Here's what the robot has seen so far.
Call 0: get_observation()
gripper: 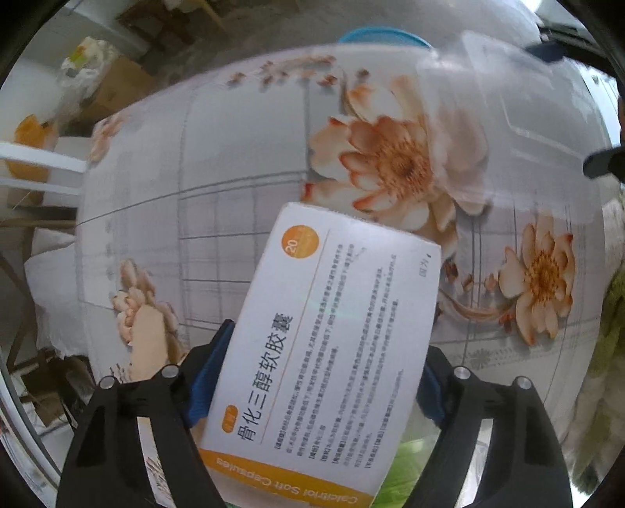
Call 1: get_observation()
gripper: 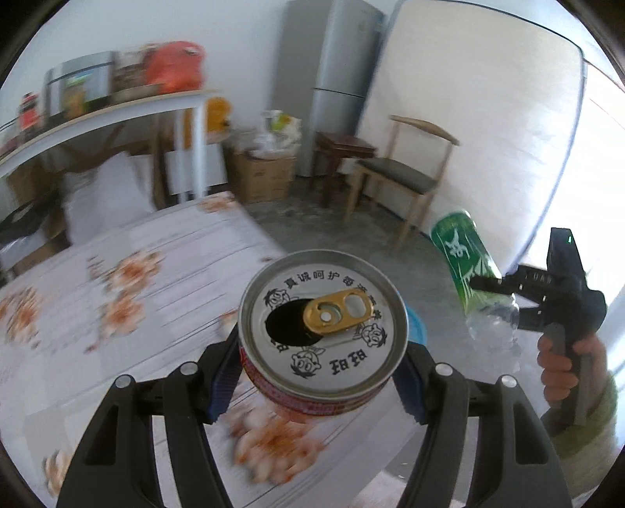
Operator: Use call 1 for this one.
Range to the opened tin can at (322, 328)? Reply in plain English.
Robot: Its depth is about 7.8 cm.
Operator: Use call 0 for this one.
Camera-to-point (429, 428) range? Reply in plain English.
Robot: 11.9 cm from the camera.
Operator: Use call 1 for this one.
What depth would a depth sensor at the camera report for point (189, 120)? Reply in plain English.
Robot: About 117.8 cm.
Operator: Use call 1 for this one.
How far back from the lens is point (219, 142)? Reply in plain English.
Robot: I'd estimate 142.2 cm.
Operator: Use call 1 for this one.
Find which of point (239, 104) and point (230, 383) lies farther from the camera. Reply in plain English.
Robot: Point (239, 104) is the farther one.
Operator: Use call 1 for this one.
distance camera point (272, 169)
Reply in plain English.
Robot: I'd say 138.5 cm.
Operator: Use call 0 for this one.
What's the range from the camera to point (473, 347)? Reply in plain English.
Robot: Approximately 11.3 cm.
